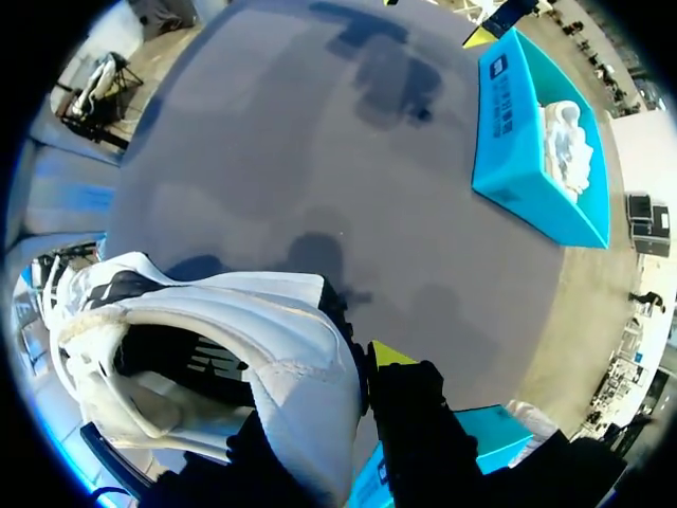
**What's the depth of the point at column 326, row 201 in this frame? Report lengths in millimeters. Digits only.**
280

**Looking at this photo, what's the depth of the point at column 399, row 186? Report lengths in millimeters. Digits only.**
290

**What's farther from the viewpoint: the point at column 458, row 412 or the point at column 397, row 104?**
point at column 458, row 412

**Depth to the point at column 441, row 298, please. Report lengths in millimeters. Digits only.**
314

**I'd like the distance from the camera to the point at column 194, row 142. Report lengths in millimeters. Digits only.**
243

**From this vantage point, how far off is the point at column 454, row 216? Report lengths in millimeters. Digits only.**
304

